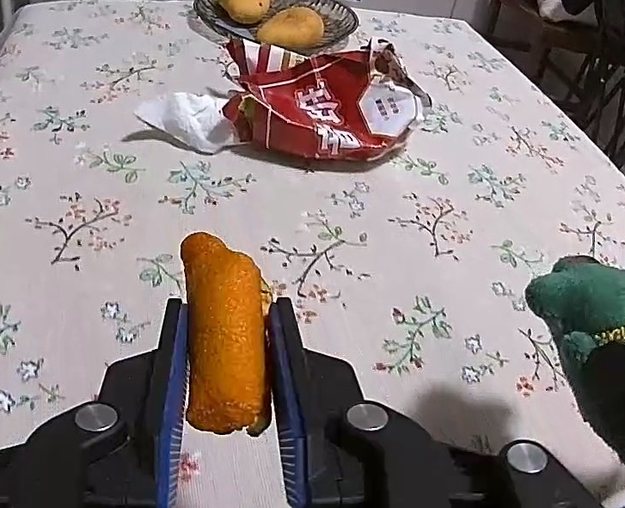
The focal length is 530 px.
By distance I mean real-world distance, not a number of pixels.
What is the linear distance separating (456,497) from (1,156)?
0.30 metres

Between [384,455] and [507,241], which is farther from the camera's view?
[507,241]

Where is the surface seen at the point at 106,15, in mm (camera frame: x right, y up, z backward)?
(-183, 215, -419)

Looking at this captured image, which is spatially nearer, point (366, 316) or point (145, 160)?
point (366, 316)

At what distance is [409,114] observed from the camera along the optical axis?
320mm

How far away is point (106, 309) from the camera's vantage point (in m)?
0.22

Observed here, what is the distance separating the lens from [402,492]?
70mm

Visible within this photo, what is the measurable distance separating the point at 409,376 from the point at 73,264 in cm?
16.3

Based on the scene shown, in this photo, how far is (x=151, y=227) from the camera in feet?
0.85

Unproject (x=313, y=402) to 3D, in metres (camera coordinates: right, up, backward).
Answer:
(0.001, -0.026, -0.090)

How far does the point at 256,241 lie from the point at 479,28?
1.45 m

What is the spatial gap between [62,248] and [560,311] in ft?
0.70

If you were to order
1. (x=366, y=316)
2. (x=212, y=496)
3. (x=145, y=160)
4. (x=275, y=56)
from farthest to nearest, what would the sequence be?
(x=275, y=56), (x=145, y=160), (x=366, y=316), (x=212, y=496)

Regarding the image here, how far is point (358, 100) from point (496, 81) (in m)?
0.22

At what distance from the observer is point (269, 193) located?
29.8 cm

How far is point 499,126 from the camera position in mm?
407

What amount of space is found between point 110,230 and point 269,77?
6.02 inches

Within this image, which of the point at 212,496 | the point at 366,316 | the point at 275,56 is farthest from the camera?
the point at 275,56

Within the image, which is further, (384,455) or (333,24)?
(333,24)

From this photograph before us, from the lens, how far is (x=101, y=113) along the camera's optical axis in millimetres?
320

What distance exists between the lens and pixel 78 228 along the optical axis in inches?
9.78

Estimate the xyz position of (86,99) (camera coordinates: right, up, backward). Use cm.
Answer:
(-15.3, 10.4, -32.6)

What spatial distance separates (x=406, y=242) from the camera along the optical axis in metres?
0.29
